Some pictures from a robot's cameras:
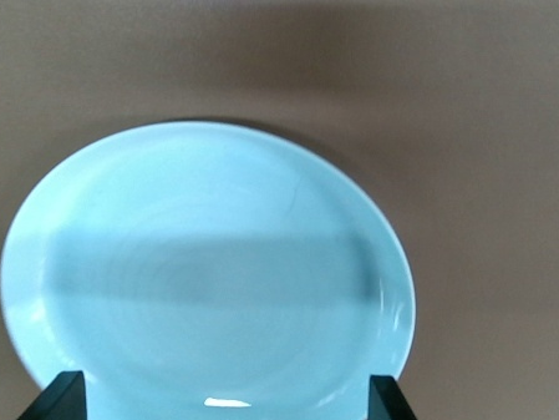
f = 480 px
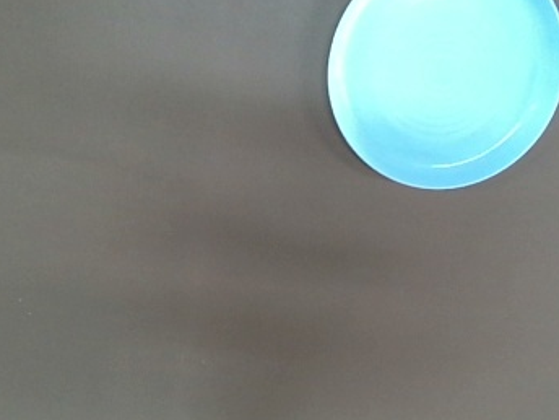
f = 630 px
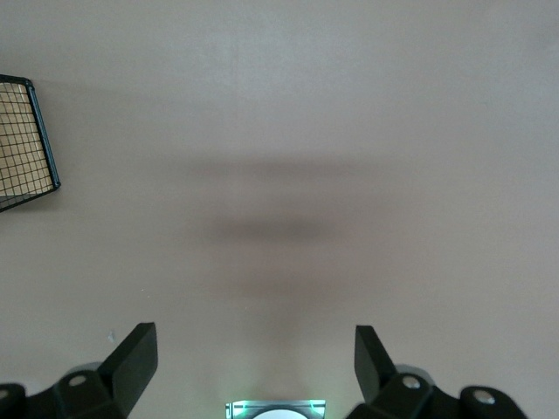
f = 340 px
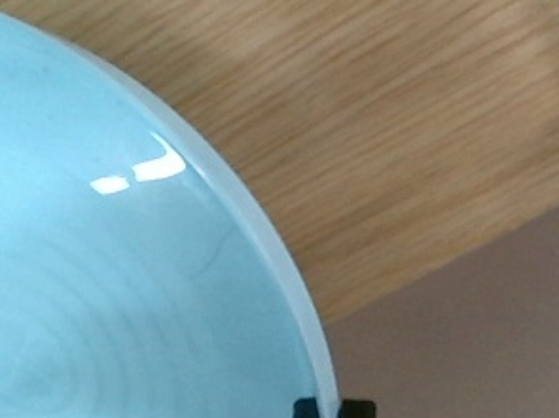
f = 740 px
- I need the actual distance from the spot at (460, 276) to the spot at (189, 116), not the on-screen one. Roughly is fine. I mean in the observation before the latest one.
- About 0.53 m
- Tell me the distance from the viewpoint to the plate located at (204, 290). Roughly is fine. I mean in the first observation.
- About 0.23 m
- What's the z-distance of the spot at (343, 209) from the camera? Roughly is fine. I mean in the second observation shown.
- About 0.55 m
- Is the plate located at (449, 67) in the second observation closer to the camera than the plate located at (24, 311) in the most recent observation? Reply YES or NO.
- NO
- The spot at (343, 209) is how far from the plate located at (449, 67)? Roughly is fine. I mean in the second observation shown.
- About 0.14 m
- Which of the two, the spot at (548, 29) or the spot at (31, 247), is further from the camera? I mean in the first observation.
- The spot at (31, 247)
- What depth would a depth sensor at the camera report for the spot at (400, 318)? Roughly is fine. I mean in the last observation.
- About 0.40 m
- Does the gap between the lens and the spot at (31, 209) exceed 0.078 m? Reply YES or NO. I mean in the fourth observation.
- YES
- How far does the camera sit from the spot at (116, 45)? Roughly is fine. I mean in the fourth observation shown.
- About 0.18 m
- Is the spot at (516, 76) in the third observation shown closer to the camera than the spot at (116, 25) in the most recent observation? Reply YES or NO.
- NO
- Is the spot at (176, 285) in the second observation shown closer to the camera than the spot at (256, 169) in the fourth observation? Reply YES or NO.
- NO
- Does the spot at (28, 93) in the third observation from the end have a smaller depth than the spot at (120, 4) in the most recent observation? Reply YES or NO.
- NO
